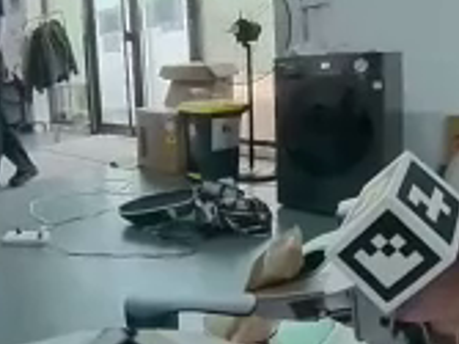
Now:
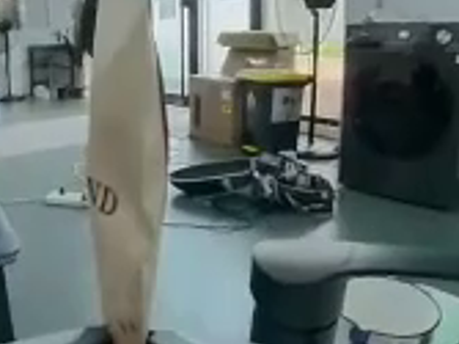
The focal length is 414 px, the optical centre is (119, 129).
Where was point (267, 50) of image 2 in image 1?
[206, 82]
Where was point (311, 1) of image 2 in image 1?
[242, 35]
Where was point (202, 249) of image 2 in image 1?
[151, 277]
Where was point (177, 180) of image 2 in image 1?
[125, 212]
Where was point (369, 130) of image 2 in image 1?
[301, 153]
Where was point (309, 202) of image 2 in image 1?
[248, 224]
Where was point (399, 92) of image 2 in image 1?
[329, 113]
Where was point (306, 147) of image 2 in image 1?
[247, 169]
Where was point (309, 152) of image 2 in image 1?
[250, 174]
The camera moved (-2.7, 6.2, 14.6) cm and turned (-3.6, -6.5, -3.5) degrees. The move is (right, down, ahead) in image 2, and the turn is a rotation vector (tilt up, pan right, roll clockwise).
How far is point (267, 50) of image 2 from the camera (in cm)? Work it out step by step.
In image 1: (206, 82)
Lens distortion: too large to triangulate
Estimated depth ≈ 299.8 cm
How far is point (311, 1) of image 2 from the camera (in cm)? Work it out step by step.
In image 1: (242, 35)
Lens distortion: too large to triangulate
Estimated depth ≈ 248.0 cm
